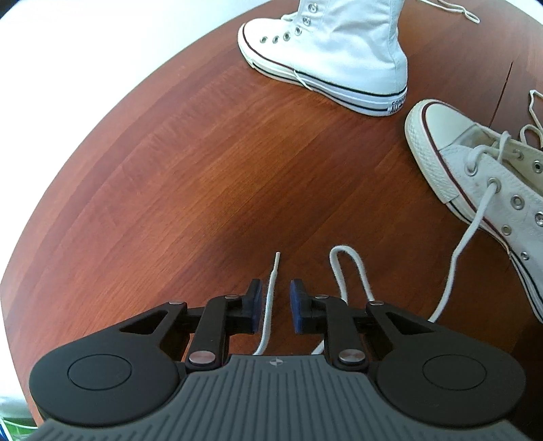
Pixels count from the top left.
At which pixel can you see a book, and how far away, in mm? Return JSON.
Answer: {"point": null, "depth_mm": null}
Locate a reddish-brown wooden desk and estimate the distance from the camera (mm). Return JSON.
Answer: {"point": [176, 176], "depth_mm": 238}
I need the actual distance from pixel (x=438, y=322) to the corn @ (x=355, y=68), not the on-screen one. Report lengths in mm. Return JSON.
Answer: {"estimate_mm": null}
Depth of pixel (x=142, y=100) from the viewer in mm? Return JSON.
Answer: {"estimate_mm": 311}
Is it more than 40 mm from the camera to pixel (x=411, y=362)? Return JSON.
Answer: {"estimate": true}
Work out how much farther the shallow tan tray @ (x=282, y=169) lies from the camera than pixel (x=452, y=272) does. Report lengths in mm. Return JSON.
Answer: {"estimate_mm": null}
